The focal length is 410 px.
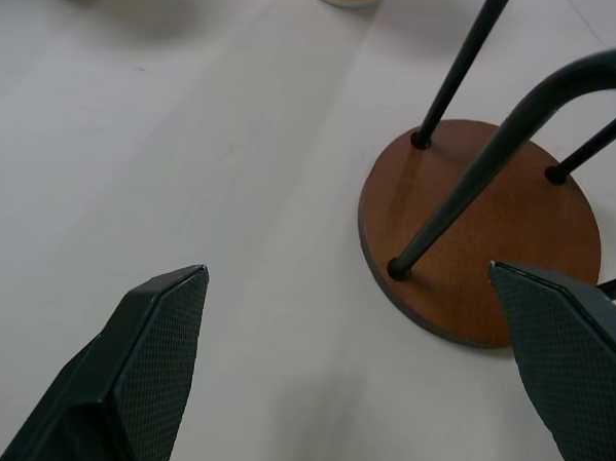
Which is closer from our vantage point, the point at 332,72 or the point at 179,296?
the point at 179,296

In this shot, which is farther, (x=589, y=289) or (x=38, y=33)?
(x=38, y=33)

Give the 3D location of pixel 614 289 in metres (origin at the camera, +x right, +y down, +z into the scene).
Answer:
(0.113, 0.022, 0.149)

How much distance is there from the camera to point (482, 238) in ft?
0.594

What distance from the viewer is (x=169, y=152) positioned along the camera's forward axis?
188 mm

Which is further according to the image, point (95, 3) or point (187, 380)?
point (95, 3)

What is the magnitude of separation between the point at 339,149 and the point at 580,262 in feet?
0.398

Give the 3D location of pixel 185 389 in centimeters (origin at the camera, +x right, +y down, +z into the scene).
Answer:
(-2.5, 3.3, 8.3)

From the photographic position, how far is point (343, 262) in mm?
178

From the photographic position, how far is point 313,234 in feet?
0.594

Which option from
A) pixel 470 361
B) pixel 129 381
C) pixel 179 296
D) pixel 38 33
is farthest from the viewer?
pixel 38 33

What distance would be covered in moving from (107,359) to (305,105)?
0.171 meters

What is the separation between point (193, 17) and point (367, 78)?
0.102 m

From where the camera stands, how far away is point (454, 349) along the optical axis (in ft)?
0.552

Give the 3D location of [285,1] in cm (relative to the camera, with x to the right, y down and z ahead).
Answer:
(-1.3, -13.4, 23.4)

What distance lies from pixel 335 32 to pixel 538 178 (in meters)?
0.134

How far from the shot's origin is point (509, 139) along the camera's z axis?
8.7 cm

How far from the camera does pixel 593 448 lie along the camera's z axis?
0.065m

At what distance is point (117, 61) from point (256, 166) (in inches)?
3.74

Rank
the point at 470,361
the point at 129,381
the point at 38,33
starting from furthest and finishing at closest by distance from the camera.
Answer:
the point at 38,33 → the point at 470,361 → the point at 129,381

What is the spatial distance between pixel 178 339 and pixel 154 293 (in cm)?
1.1

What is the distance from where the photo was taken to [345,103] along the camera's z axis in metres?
0.210

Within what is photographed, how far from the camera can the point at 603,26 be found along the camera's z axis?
0.807 feet
